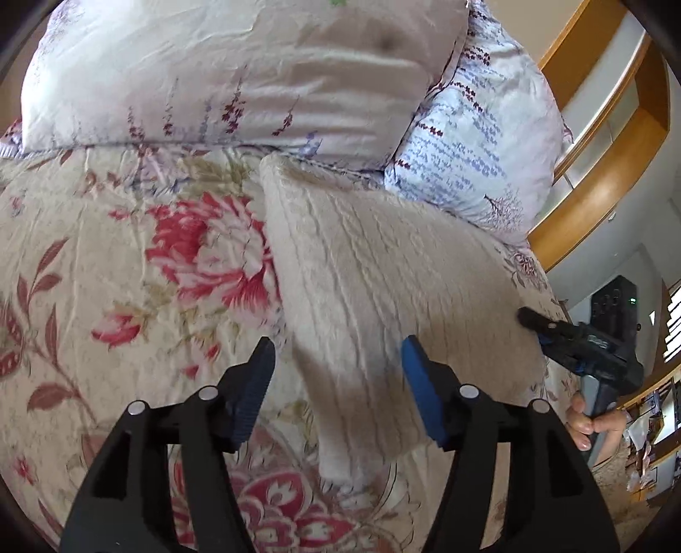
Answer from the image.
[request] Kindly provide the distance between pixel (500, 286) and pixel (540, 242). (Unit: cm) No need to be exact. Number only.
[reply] 162
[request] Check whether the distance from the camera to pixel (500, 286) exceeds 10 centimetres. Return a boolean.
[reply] True
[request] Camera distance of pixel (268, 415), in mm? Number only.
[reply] 122
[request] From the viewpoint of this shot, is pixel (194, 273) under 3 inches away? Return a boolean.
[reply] False
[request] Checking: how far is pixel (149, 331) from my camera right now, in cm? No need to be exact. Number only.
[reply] 12
